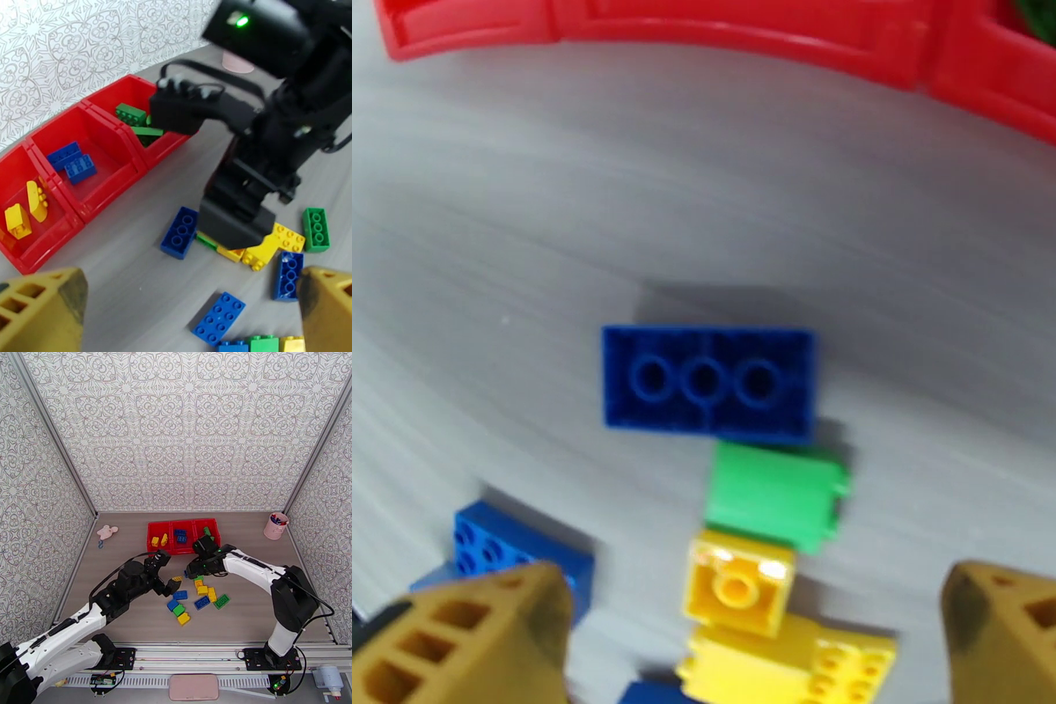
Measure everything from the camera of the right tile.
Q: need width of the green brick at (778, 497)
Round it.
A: 4 cm
